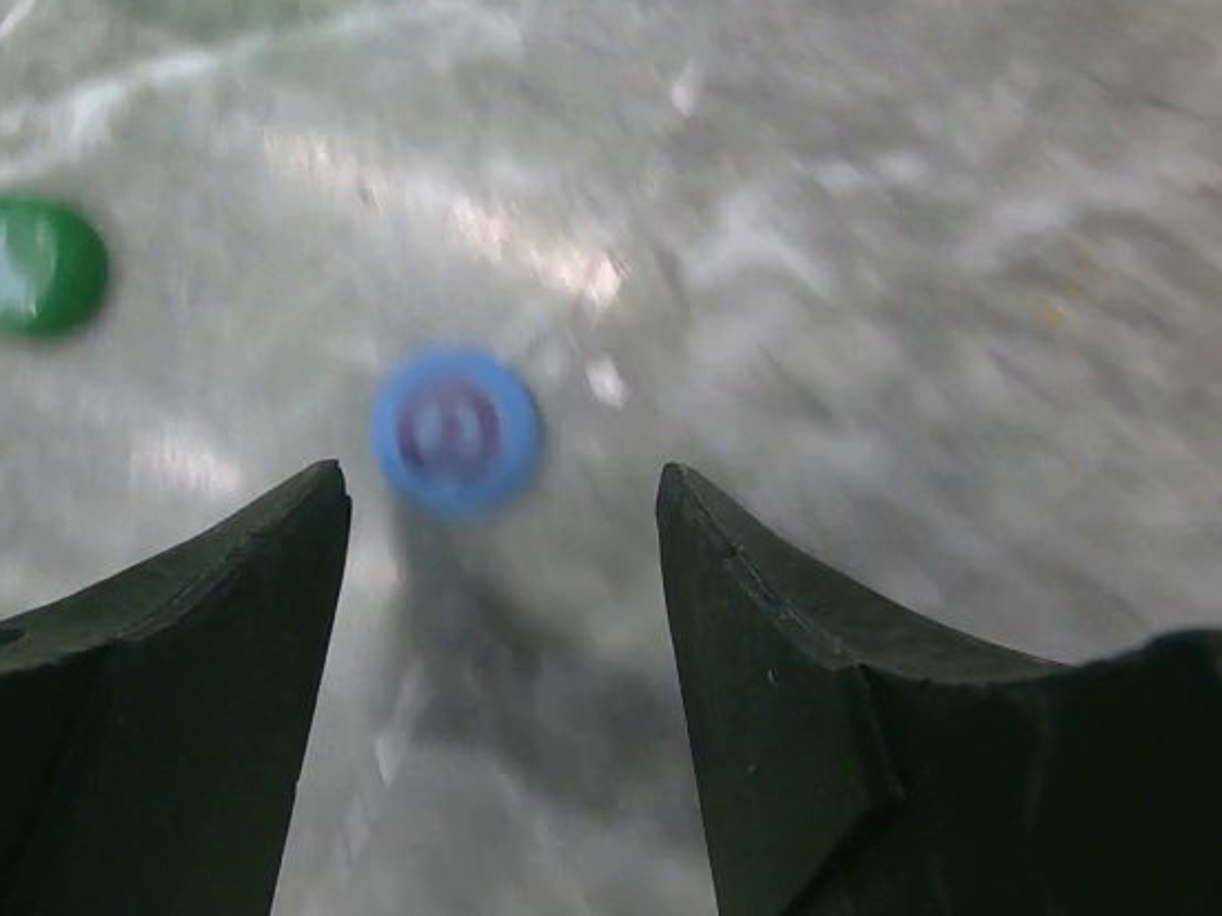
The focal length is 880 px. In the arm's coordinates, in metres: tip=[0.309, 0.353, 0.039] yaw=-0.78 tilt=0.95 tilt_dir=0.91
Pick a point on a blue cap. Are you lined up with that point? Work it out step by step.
Blue cap: pixel (455, 426)
Spot straight below the gripper: (512, 482)
Offset right in the image ≈ -0.011 m
Offset up in the image ≈ 0.010 m
Image right, in the arm's axes = (cos(yaw), sin(yaw)) = (cos(-0.78), sin(-0.78)) = (0.711, -0.703)
Image up, in the arm's axes = (-sin(yaw), cos(yaw)) = (0.703, 0.711)
Move = offset right · image right + offset up · image up = -0.011 · (0.711, -0.703) + 0.010 · (0.703, 0.711) = (-0.001, 0.015) m
Target = tip + move = (0.309, 0.353) + (-0.001, 0.015) = (0.308, 0.368) m
Length of the move = √((-0.001)² + 0.015²) = 0.015 m
Lined up (within 0.02 m)? 0.015 < 0.02, so yes
